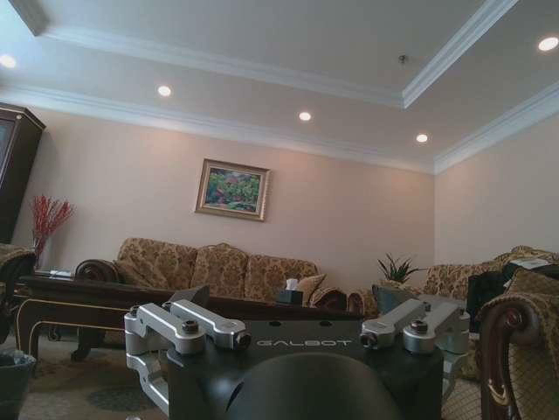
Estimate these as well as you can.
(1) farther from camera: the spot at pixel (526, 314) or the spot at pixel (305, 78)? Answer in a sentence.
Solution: The spot at pixel (305, 78) is further away.
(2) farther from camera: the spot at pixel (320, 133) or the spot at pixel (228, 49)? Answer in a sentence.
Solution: The spot at pixel (320, 133) is further away.
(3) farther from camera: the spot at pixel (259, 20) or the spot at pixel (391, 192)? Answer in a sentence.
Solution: The spot at pixel (391, 192) is further away.
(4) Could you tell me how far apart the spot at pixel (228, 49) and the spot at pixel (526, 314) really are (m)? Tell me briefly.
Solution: roughly 2.85 m
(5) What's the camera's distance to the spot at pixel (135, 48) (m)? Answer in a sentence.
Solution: The depth is 3.01 m.
